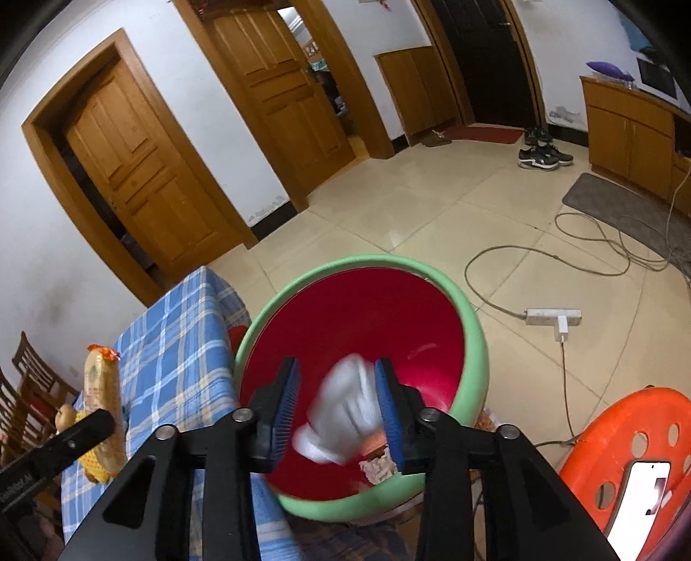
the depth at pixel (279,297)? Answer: 11.7 in
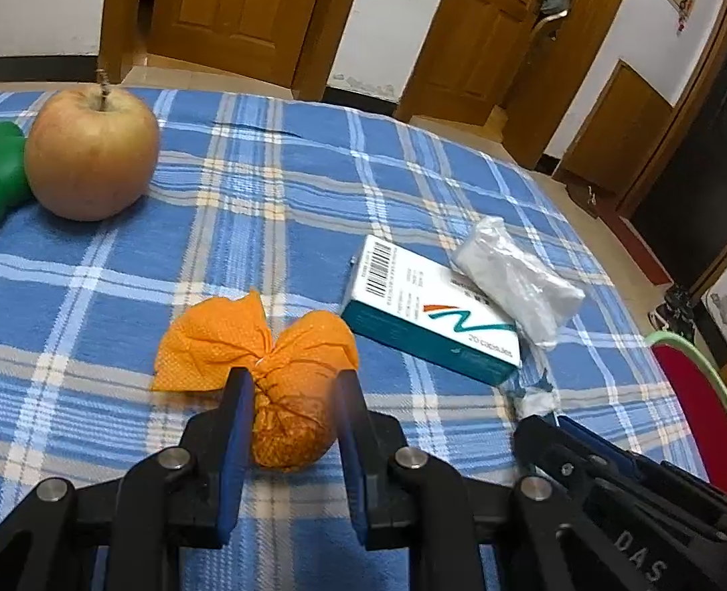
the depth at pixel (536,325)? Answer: 7.5 in
